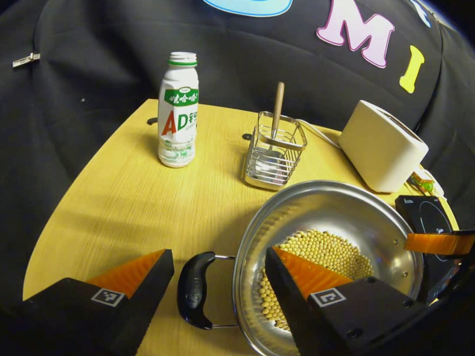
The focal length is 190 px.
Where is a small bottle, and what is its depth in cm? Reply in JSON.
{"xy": [178, 96], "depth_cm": 23.6}
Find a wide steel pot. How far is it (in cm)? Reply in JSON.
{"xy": [325, 205], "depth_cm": 23.4}
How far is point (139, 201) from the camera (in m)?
0.24
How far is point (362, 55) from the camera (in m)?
0.46
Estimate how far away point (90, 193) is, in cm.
23.3
